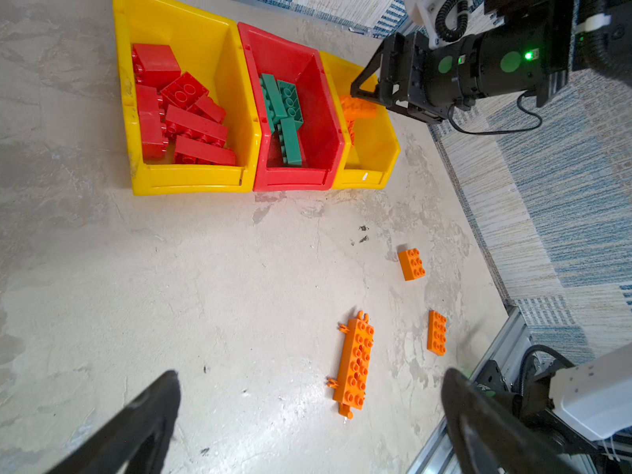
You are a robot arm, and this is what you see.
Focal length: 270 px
**Would the gripper still be short of the orange plastic brick @ x=358, y=344 after advancing 9cm in the direction it points?**
yes

**Relative to where the hand is now, is the orange plastic brick @ x=358, y=344 left or right?**
I'd say right.

**The red bin @ x=276, y=56: how far in front of the fingers, along the direction the hand points (cm)? No need to be exact.**
Roughly 36cm ahead of the tips.

